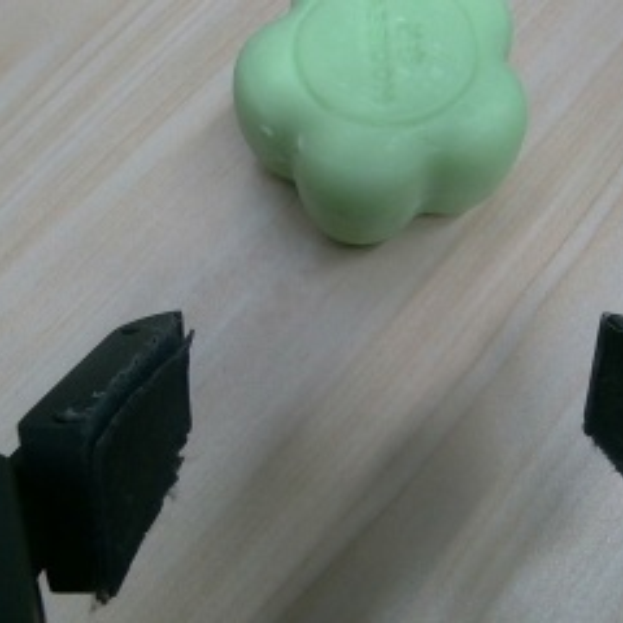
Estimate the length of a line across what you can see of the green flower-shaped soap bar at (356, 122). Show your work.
Physical span: about 6.1 cm
Endpoints: (240, 122), (525, 122)
Apparent span = 525 - 240 = 285 px
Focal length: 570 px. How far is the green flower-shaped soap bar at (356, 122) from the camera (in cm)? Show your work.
Distance = focal length * physical span / apparent span = 570 * 6.1 / 285 = 12.2 cm
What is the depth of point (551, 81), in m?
0.155
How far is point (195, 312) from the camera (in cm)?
13.9
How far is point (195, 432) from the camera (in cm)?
13.1
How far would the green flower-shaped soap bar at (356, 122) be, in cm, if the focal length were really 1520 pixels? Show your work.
Distance = focal length * physical span / apparent span = 1520 * 6.1 / 285 = 32.5 cm
